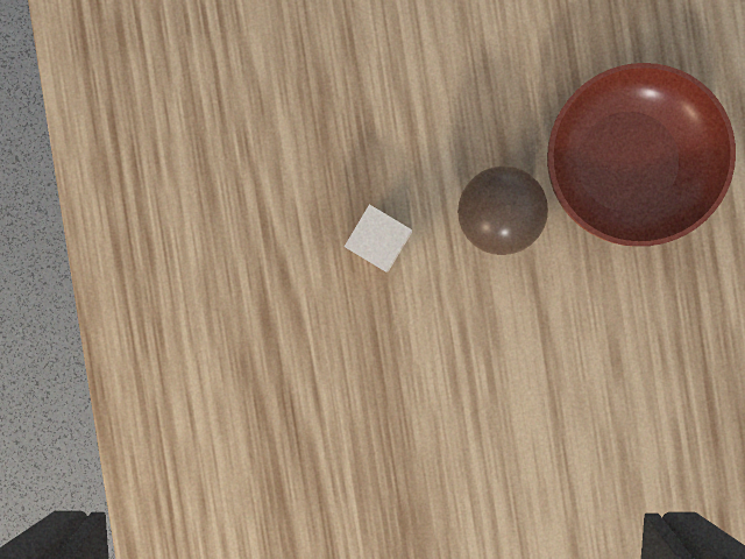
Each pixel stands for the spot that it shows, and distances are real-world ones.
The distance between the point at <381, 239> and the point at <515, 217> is 8.6 centimeters.
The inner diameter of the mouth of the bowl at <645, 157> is 10.8 centimeters.
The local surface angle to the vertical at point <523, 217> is 66 degrees.
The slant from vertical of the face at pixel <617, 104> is 61 degrees.
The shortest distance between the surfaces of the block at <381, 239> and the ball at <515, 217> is 3.1 centimeters.
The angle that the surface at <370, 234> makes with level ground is 0 degrees.
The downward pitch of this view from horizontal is 86 degrees.
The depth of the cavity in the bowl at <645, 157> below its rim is 2.8 centimeters.
